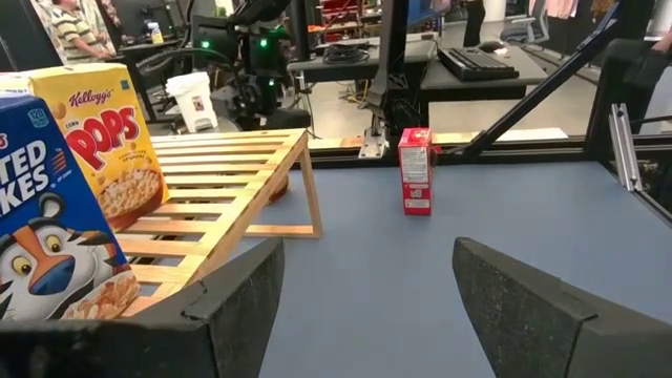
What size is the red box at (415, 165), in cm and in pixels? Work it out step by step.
True size ≈ 13.3 cm
Opposite edges: (415, 128), (415, 214)
Size in the image = 214 - 128 = 86 px
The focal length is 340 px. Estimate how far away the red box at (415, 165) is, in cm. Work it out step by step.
Distance from the camera = focal length · true size / size in the image = 340 · 13.3 / 86 = 52.6 cm
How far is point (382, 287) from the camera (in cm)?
41.6
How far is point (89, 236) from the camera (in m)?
0.17
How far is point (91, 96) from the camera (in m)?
0.24
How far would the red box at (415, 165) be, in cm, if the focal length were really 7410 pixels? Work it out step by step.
Distance from the camera = focal length · true size / size in the image = 7410 · 13.3 / 86 = 1146.0 cm
